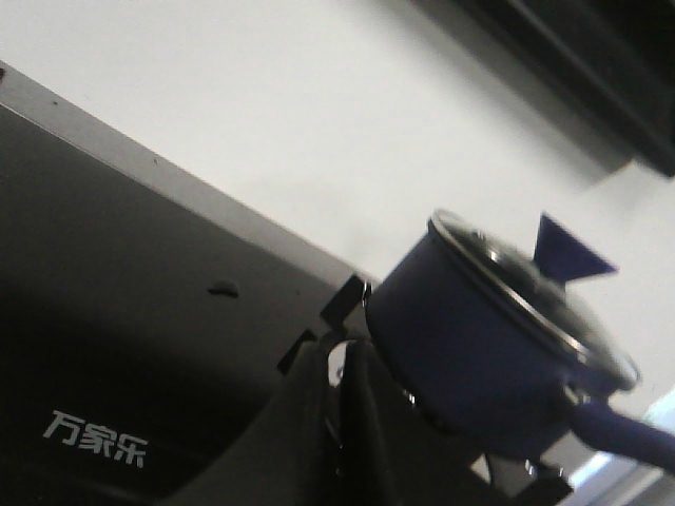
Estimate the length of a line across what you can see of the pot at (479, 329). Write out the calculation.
True size: about 12.3 cm
Opposite edges: (514, 458), (532, 259)
Apparent size = sqrt((532 - 514)^2 + (458 - 259)^2) = 200 px
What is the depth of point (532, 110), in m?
0.59
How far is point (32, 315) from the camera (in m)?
0.28
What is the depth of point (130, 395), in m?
0.28
